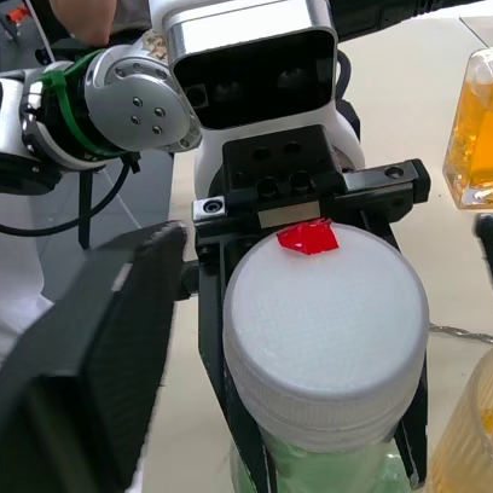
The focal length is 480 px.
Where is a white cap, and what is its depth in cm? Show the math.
Position in the image: (326, 329)
Edges: (224, 337), (427, 337)
Size in pixels = 427 - 224 = 203 px
Actual size ≈ 3.8 cm
Distance from the camera = focal length · actual size / size in pixels = 480 · 3.8 / 203 = 9.0 cm
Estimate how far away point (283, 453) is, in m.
0.102
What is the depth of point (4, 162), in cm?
26.8
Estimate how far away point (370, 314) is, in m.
0.091
